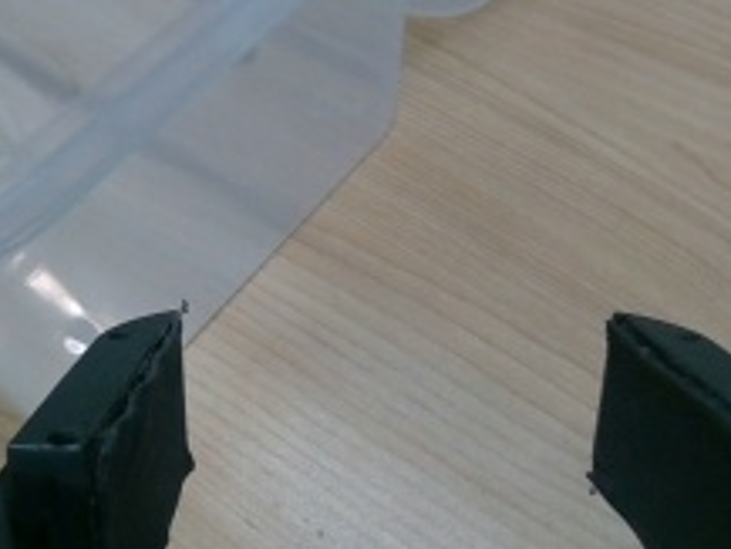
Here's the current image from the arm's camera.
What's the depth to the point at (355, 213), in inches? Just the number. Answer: 9.8
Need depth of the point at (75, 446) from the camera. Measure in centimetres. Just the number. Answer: 6.6
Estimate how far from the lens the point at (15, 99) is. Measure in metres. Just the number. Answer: 0.273
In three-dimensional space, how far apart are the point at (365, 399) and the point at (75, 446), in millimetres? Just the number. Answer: 151
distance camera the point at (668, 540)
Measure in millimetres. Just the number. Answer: 84
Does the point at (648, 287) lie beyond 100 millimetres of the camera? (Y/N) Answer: Y.
